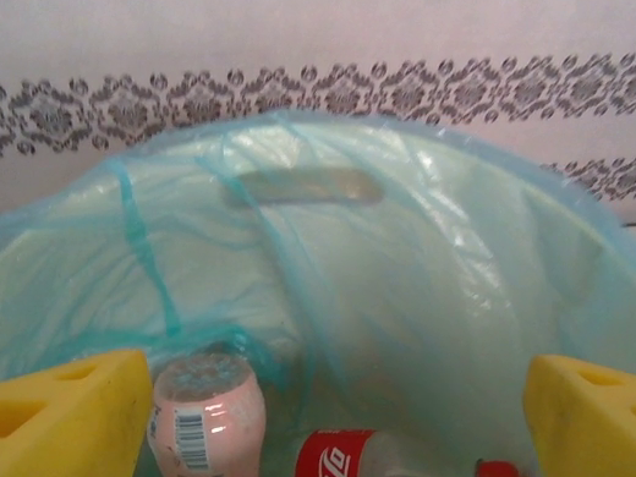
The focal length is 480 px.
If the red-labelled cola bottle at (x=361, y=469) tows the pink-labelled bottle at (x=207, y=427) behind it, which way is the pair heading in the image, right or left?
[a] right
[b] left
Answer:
[a] right
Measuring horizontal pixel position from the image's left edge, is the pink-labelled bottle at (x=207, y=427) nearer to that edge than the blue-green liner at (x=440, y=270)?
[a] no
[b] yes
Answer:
[b] yes
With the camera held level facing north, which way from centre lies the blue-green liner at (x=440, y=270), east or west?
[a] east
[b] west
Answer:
[a] east
